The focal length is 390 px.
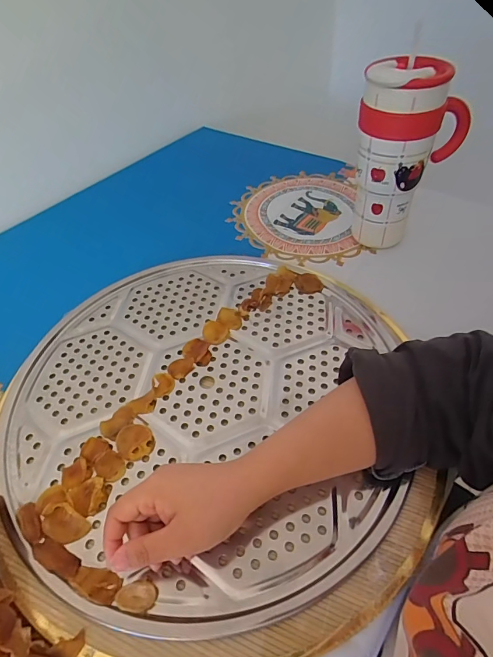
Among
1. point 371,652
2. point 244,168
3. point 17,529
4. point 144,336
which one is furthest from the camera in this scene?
point 244,168

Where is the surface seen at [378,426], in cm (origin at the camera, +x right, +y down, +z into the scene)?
(11.4, 8.5, 33.7)

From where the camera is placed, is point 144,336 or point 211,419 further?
point 144,336

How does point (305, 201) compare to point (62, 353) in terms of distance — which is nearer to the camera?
point (62, 353)

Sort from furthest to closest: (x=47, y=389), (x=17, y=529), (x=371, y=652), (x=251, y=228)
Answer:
(x=251, y=228) > (x=47, y=389) > (x=17, y=529) > (x=371, y=652)

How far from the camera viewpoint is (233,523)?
1.002 feet

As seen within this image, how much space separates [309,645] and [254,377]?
0.247 m

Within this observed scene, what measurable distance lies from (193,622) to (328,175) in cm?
73.5

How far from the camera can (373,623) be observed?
31.0 centimetres

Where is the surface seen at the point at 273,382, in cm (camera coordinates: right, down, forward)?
(3.1, 6.3, 45.5)

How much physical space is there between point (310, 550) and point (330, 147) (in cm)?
70.3

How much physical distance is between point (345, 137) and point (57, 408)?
2.153 ft

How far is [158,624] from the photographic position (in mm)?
309

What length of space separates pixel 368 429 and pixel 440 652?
15.1 cm

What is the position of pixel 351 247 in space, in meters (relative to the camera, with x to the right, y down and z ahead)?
(0.168, -0.130, 0.625)

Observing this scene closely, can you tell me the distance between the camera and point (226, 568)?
1.097 feet

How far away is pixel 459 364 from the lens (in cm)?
34.2

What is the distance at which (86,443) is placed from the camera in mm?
410

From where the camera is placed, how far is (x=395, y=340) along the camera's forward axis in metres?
0.490

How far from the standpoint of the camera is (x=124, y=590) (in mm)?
322

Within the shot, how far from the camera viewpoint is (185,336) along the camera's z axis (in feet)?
1.657

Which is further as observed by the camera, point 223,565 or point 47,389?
point 47,389

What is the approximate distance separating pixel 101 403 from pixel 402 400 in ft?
1.048
